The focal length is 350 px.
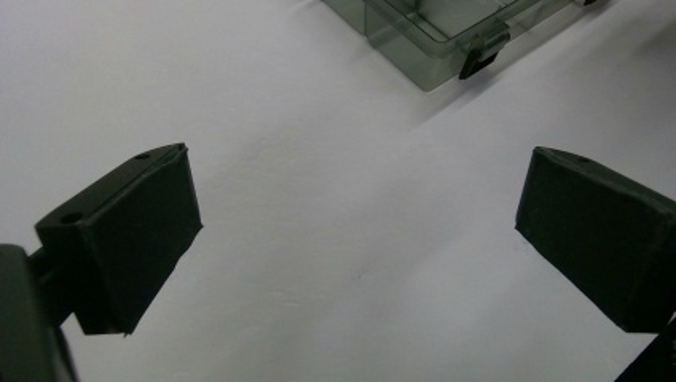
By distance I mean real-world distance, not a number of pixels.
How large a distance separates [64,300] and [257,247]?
0.120 metres

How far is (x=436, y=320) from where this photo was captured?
16.2cm

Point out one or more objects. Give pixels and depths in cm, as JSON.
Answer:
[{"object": "black latch", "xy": [480, 56], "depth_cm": 20.1}]

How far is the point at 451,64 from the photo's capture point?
0.204 metres

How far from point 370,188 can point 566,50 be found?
17.0 cm

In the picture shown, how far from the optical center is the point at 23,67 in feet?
0.791

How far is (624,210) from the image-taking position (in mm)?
66

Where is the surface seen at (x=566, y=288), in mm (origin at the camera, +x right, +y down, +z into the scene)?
(111, 47, 166)

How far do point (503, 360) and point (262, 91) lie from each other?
0.659 ft

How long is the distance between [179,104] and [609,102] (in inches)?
10.65

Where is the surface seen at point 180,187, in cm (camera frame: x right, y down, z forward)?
(-3.7, -0.1, 8.2)

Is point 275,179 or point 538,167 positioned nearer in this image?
point 538,167

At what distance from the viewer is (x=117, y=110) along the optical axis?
22.3 cm

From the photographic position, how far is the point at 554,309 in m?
0.162

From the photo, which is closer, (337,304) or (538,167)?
(538,167)

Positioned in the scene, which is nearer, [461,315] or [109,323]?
[109,323]

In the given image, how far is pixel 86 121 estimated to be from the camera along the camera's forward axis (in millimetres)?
219

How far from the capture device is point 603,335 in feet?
0.514
